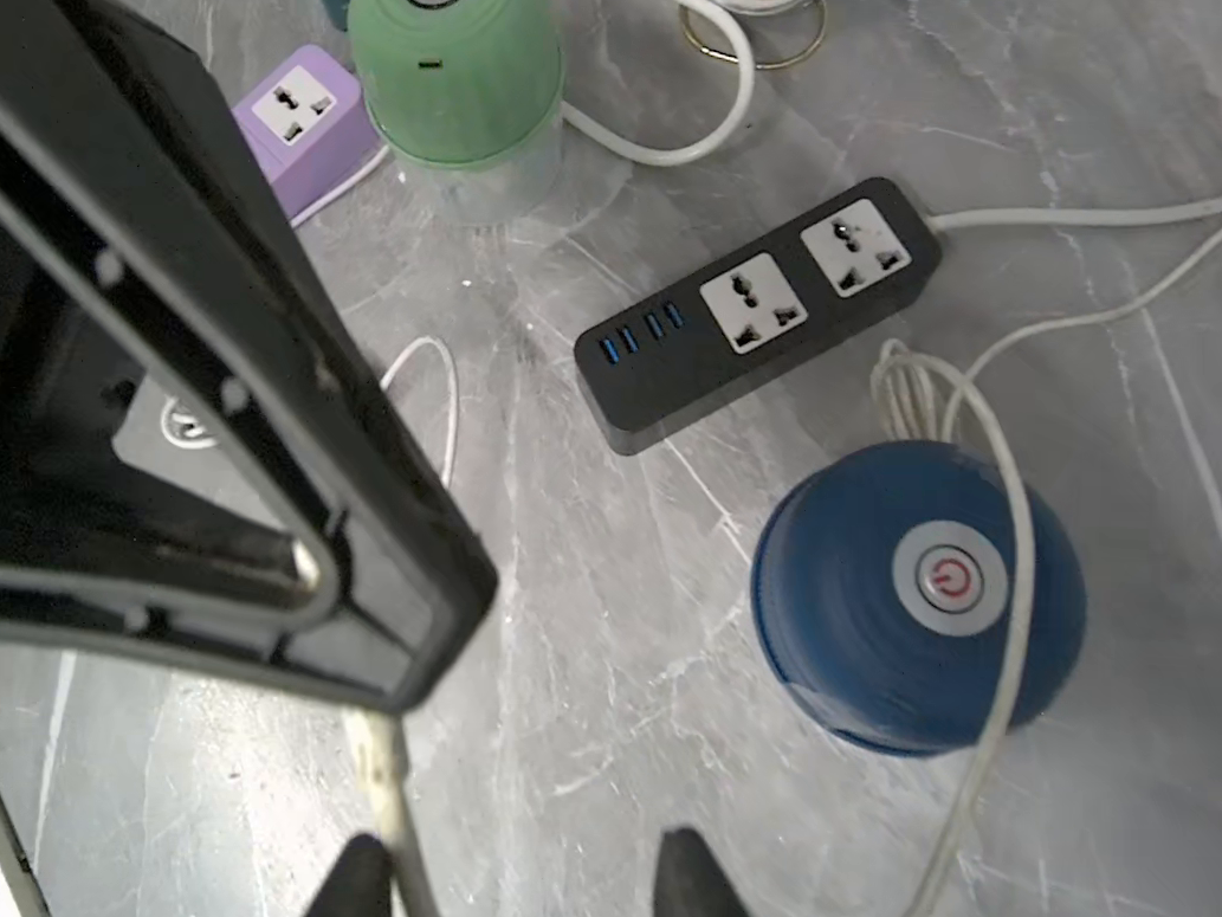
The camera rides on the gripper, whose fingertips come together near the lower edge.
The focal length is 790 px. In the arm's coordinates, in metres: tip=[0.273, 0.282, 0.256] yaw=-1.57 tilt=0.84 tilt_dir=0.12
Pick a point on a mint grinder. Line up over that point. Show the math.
Mint grinder: at (458, 53)
Spot straight below the gripper: (582, 792)
Offset right in the picture ≈ -0.037 m
Offset up in the picture ≈ 0.244 m
Picture right, in the arm's axes = (cos(yaw), sin(yaw)) = (cos(-1.57), sin(-1.57)) = (0.001, -1.000)
Picture up, in the arm's axes = (-sin(yaw), cos(yaw)) = (1.000, 0.001)
Move = offset right × picture right + offset up × picture up = -0.037 × (0.001, -1.000) + 0.244 × (1.000, 0.001) = (0.244, 0.037) m
Goal = tip + move = (0.273, 0.282) + (0.244, 0.037) = (0.517, 0.319) m
Length of the move = √(0.244² + 0.037²) = 0.247 m
Lined up before the move (within 0.02 m)? 0.247 ≥ 0.02, so no
